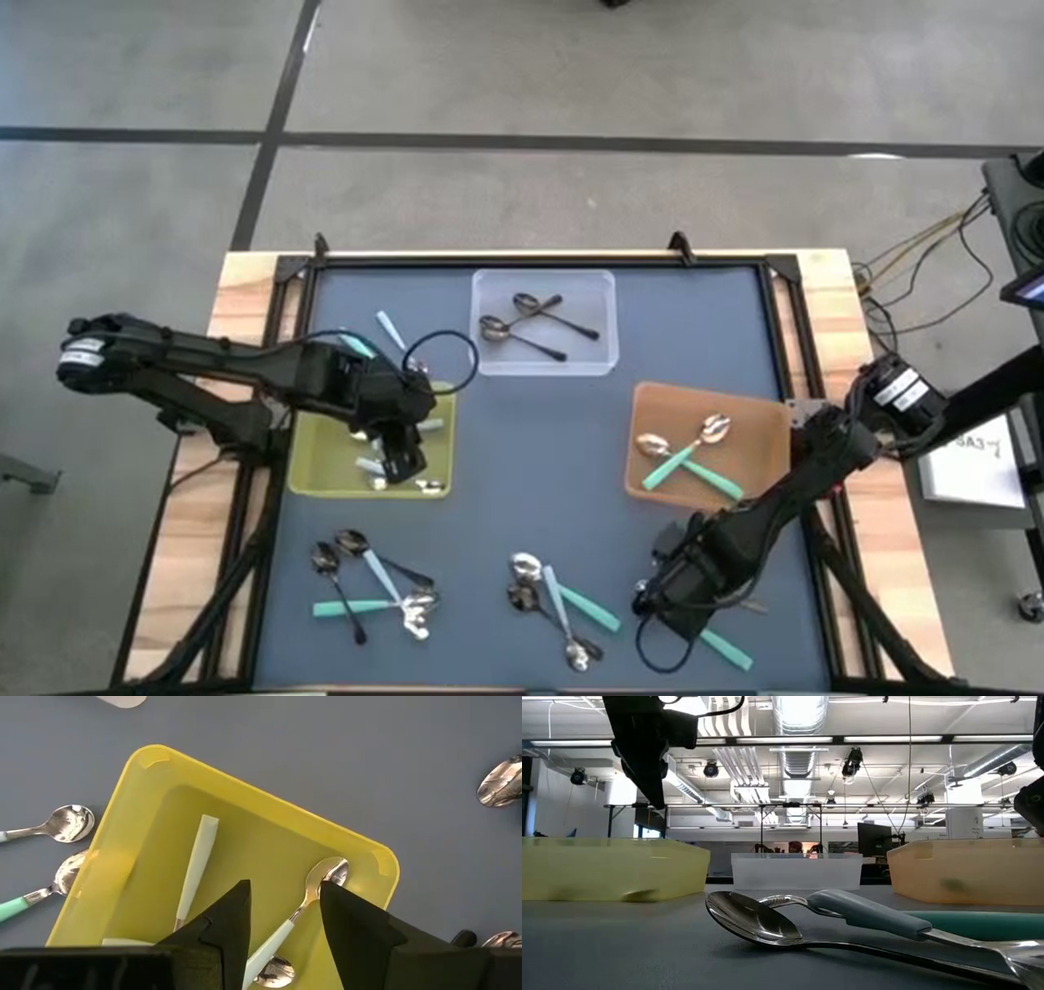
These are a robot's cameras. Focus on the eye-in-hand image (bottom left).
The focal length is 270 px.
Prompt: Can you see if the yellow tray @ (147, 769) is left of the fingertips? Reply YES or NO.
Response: YES

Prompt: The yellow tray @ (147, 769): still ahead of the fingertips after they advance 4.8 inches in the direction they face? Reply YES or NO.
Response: NO

